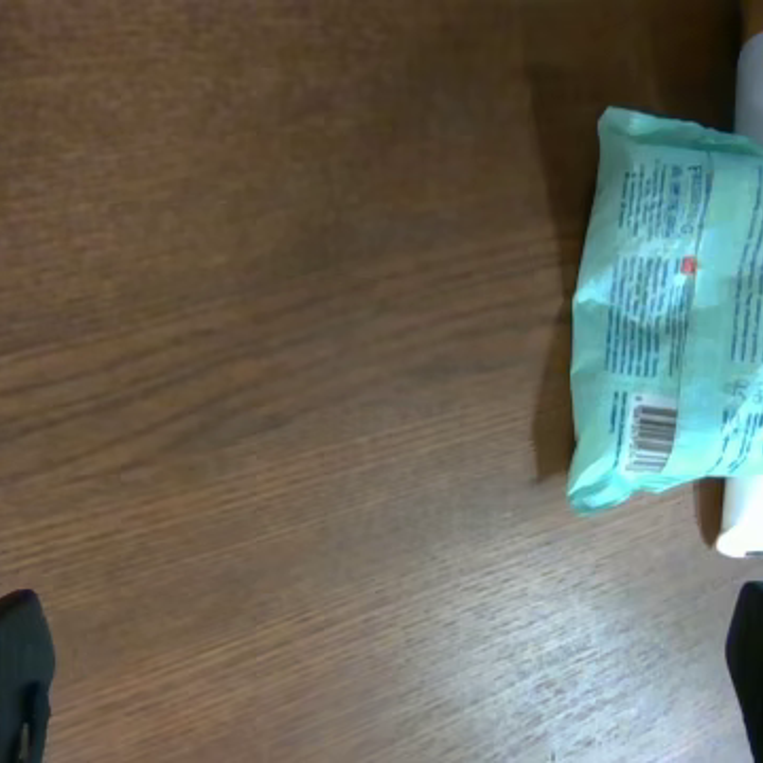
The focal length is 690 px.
Input: Tell me how far the end effector's fingertips are from the mint-green crinkled packet. (in cm)
Output: ~16.5 centimetres
